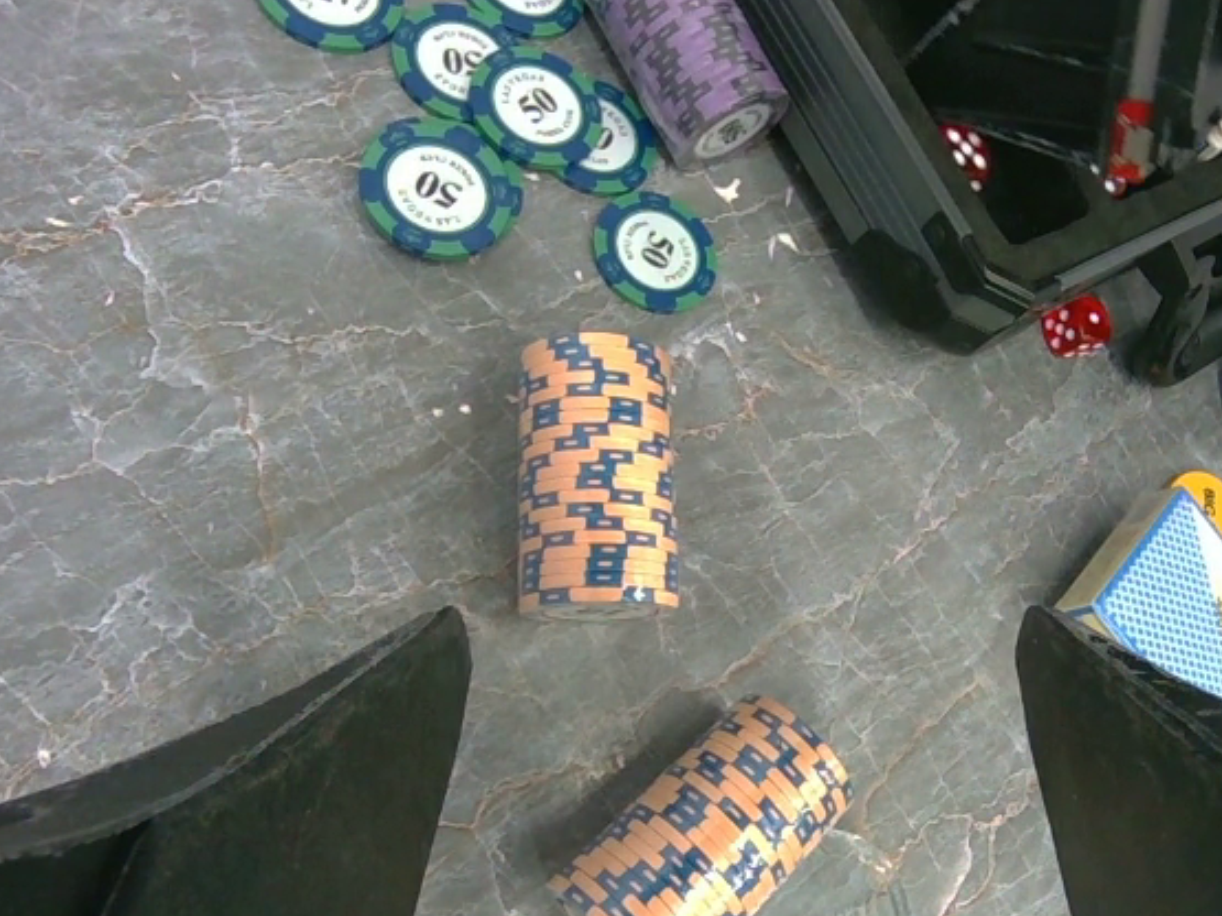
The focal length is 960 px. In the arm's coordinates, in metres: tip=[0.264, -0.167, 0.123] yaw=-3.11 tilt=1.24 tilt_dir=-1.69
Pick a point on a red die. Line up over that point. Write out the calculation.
Red die: pixel (1079, 331)
Spot straight below the gripper: (565, 714)
Gap right in the image ≈ 0.179 m
Gap up in the image ≈ 0.146 m
Image right, in the arm's axes = (cos(yaw), sin(yaw)) = (cos(-3.11), sin(-3.11)) = (-1.000, -0.032)
Image up, in the arm's axes = (-sin(yaw), cos(yaw)) = (0.032, -1.000)
Move = gap right × image right + gap up × image up = 0.179 × (-1.000, -0.032) + 0.146 × (0.032, -1.000) = (-0.174, -0.152) m
Goal = tip + move = (0.264, -0.167) + (-0.174, -0.152) = (0.090, -0.319) m
Distance to move = √((-0.174)² + (-0.152)²) = 0.231 m
Lined up already (within 0.02 m)? 0.231 ≥ 0.02, so no
